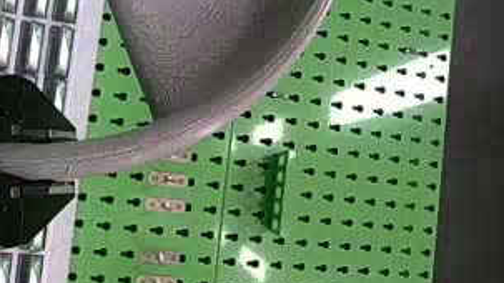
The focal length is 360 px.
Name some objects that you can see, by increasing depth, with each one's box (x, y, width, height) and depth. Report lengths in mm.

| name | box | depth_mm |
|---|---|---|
| small metal plate | [140, 251, 41, 14] | 690 |
| small metal plate | [145, 198, 41, 15] | 693 |
| small metal plate | [148, 171, 40, 17] | 697 |
| small metal plate | [165, 151, 26, 12] | 707 |

